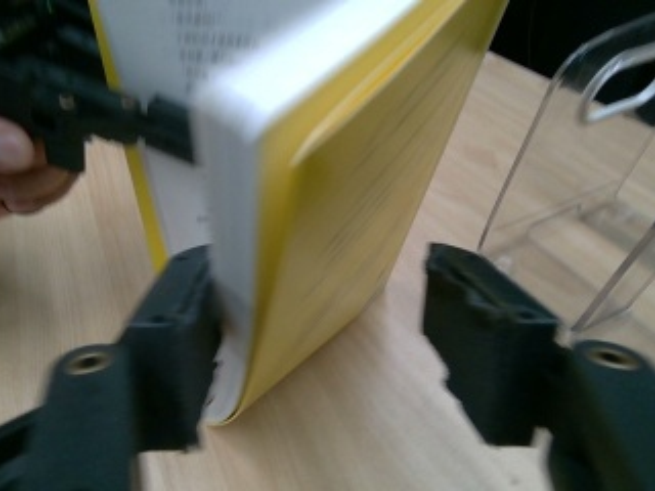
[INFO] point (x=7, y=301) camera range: 28 cm
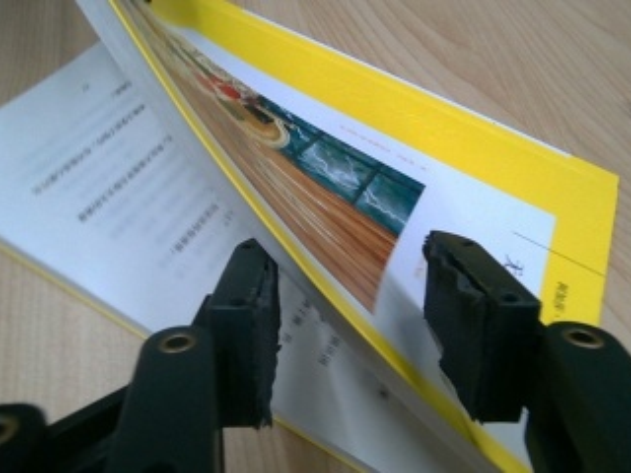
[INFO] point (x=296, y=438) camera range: 13 cm
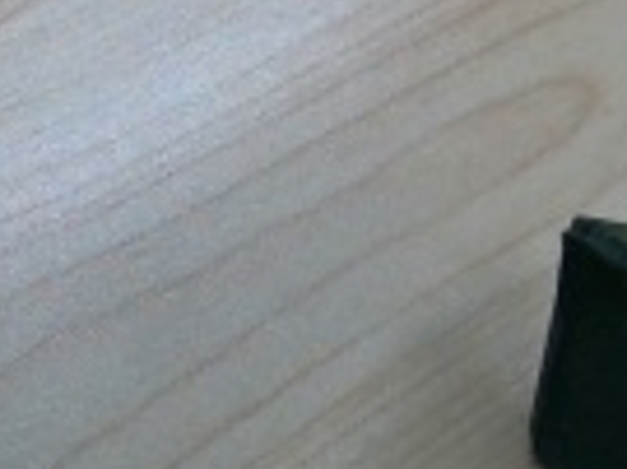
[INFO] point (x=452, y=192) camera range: 12 cm
